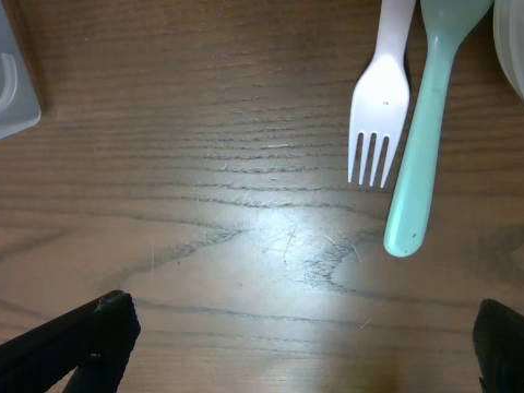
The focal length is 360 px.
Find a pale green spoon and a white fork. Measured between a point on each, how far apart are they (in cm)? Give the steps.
Pale green spoon: at (452, 16), depth ~ 14.4 cm
White fork: at (382, 88), depth ~ 15.7 cm
Gap in the image plane ~ 3.7 cm
Depth gap = 15.7 - 14.4 = 1.3 cm
Straight-line distance = sqrt(gap in the image plane**2 + depth gap**2) = sqrt(3.7**2 + 1.3**2) = 3.9 cm
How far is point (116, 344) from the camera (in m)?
0.090
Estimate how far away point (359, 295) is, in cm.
21.0
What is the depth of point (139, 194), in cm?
19.8
